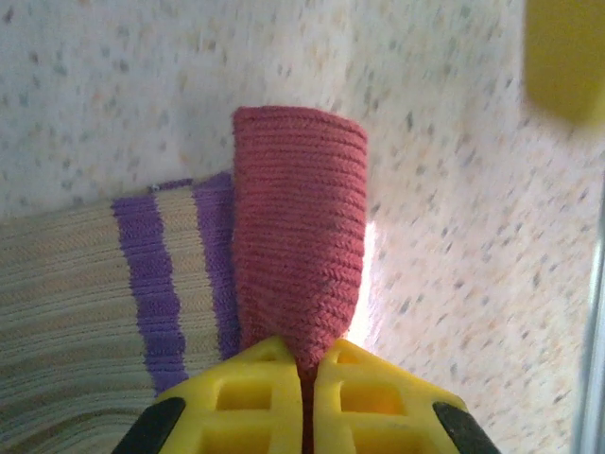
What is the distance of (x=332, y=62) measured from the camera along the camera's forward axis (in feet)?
0.411

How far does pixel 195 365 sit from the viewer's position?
0.340ft

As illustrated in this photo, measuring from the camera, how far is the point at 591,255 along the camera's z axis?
0.521 ft

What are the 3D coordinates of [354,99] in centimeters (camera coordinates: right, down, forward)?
(1.8, -4.4, 12.8)

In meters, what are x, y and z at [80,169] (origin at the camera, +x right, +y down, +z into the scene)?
(-0.065, -0.017, 0.107)

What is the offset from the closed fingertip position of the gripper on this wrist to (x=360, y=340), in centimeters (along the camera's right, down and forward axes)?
(2.0, 0.7, 4.0)

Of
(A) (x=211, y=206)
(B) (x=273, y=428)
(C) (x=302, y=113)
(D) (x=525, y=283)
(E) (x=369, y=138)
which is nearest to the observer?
(B) (x=273, y=428)

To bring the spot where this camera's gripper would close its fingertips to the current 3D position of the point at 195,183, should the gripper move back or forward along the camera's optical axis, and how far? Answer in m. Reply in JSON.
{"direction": "forward", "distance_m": 0.020}

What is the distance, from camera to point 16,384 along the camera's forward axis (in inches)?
3.90

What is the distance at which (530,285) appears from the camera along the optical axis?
15.1 centimetres

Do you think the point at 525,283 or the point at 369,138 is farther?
the point at 525,283

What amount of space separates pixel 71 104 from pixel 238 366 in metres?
0.089

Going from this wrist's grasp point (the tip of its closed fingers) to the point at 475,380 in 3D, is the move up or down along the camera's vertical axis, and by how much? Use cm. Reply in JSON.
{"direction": "down", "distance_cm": 2.8}

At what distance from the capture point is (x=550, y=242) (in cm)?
15.3

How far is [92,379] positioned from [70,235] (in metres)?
0.040

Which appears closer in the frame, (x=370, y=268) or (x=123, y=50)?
(x=123, y=50)

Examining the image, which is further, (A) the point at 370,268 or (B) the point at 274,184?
(A) the point at 370,268

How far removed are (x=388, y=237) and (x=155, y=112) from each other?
8.8 centimetres

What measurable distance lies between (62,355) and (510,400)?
6.50 inches

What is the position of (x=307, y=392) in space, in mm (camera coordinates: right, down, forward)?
(1, 33, 73)

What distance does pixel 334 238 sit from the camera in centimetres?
8.2

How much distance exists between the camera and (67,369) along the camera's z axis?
0.100 metres

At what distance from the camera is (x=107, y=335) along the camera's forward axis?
4.00 inches

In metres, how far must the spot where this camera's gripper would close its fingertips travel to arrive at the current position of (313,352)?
0.015

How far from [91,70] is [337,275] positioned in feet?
0.306

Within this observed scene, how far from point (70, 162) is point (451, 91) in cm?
13.1

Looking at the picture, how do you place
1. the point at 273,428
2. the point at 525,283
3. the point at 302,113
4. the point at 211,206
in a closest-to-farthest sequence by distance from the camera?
1. the point at 273,428
2. the point at 302,113
3. the point at 211,206
4. the point at 525,283
